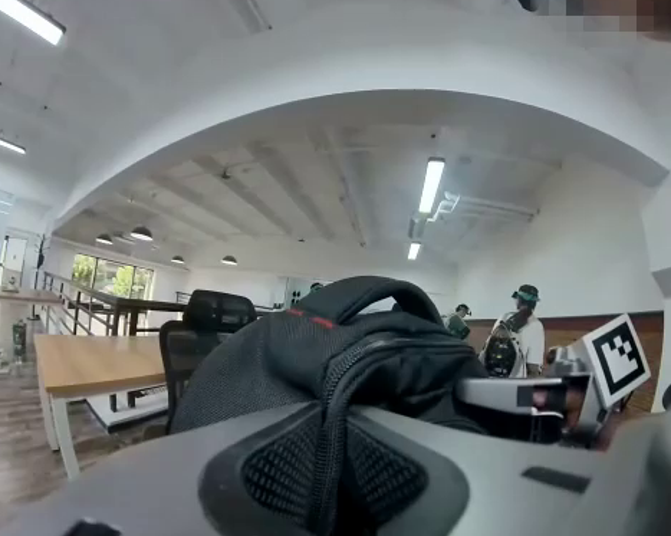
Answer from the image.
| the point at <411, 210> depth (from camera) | 4.4 meters |
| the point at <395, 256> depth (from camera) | 6.5 meters |
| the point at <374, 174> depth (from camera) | 3.6 meters |
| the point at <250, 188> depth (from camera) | 4.7 meters |
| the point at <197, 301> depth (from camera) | 0.9 meters |
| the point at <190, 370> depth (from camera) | 0.8 meters |
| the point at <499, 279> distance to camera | 3.7 meters |
